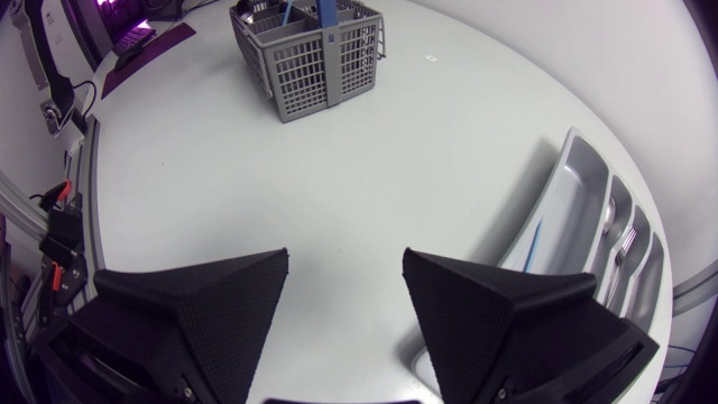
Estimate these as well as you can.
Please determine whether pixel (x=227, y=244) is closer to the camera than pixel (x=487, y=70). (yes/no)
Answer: yes
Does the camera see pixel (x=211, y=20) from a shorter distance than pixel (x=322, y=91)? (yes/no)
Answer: no
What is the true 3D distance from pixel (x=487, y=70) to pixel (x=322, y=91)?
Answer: roughly 0.326 m
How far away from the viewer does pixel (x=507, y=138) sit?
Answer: roughly 0.302 m
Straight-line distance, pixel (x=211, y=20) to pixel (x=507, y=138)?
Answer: roughly 0.851 m
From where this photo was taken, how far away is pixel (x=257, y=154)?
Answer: roughly 0.291 m
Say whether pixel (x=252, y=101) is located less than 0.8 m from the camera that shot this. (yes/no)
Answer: yes
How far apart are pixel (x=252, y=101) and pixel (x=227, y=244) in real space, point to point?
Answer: roughly 0.216 m
